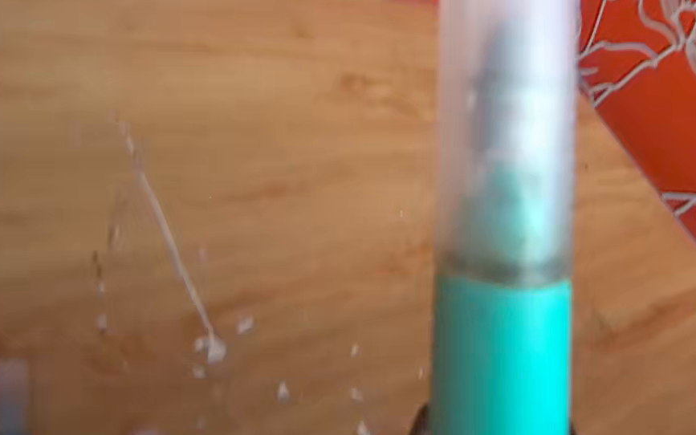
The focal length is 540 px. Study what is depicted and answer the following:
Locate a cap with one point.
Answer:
[508,76]

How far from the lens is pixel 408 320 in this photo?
399 millimetres

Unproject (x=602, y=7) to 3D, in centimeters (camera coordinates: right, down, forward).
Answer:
(38.8, -30.0, 73.5)

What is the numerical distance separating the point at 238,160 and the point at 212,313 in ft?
0.381

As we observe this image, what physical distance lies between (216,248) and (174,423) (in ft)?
0.329

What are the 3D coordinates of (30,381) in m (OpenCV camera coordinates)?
(-0.142, 0.067, 0.313)

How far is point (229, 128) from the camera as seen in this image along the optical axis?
1.454 ft

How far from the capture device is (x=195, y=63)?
0.471m

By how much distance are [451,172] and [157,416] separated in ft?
0.979

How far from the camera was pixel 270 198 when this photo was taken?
419 millimetres

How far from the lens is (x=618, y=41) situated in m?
0.720

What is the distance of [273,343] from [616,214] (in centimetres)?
39.9

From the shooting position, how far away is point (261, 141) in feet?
1.467

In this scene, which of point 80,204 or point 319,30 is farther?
point 319,30

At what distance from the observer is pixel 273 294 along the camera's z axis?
1.240ft

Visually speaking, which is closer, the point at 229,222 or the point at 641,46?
the point at 229,222

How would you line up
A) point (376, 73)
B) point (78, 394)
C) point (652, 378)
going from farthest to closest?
1. point (376, 73)
2. point (652, 378)
3. point (78, 394)

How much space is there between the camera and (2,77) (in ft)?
1.325
